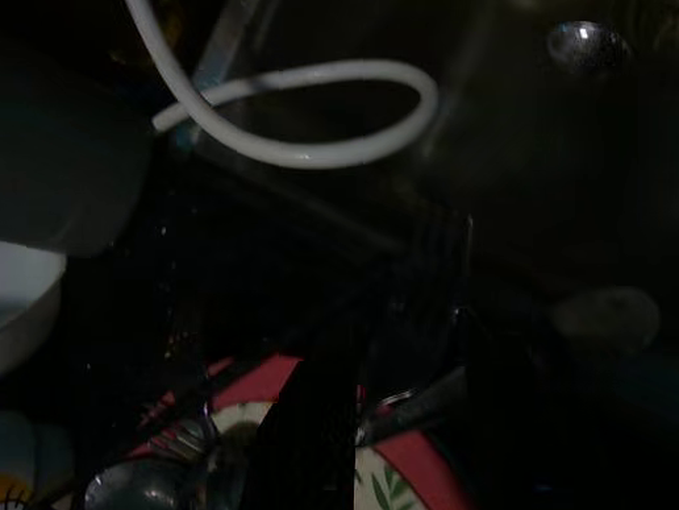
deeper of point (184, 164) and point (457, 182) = point (457, 182)
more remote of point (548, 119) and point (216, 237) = point (548, 119)
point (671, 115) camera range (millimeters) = 360
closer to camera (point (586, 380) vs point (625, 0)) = point (586, 380)
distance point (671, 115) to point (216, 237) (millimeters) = 318
